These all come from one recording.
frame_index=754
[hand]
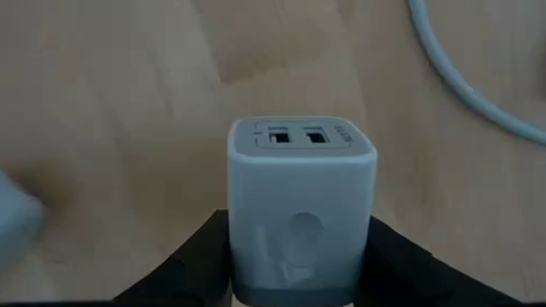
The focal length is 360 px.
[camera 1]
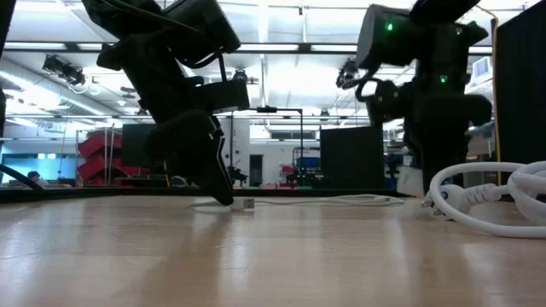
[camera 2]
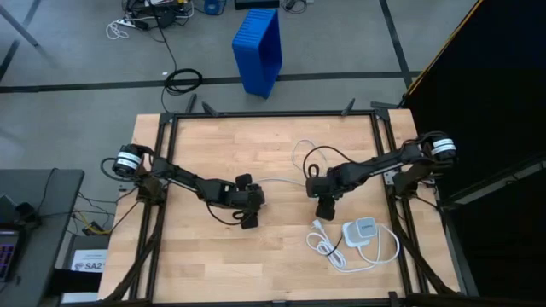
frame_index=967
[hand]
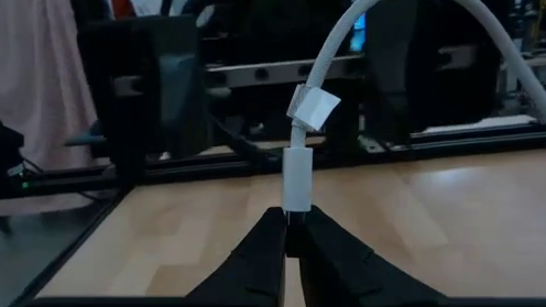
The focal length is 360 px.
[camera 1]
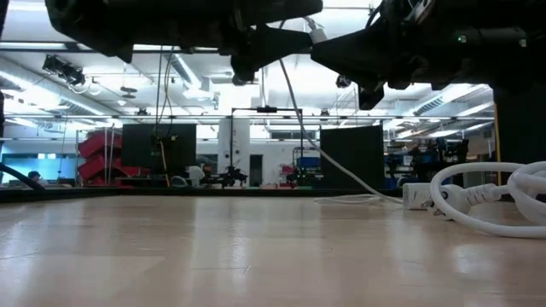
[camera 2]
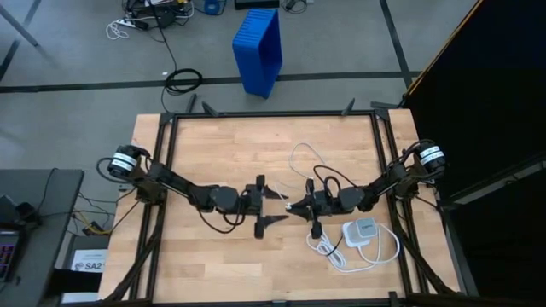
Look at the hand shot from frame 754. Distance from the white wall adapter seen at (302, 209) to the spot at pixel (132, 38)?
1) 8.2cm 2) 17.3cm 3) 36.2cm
1)
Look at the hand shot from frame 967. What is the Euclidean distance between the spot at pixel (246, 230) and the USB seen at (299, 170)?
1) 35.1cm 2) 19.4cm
1)
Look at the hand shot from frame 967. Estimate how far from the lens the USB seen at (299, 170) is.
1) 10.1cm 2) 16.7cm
1)
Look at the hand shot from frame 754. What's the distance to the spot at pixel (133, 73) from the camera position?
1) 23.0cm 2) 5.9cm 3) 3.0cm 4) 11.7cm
4)
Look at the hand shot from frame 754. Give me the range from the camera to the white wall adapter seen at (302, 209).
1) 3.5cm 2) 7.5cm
2)
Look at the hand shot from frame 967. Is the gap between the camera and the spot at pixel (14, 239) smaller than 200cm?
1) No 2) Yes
1)
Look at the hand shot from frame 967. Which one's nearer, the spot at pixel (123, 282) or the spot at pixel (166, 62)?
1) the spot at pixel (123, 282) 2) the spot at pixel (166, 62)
2)
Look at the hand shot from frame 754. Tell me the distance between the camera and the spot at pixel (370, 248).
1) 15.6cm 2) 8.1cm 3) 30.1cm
2)
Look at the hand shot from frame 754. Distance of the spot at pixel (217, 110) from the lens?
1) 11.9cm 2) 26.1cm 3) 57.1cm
1)
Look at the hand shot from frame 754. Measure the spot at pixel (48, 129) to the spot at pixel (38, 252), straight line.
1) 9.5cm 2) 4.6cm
2)
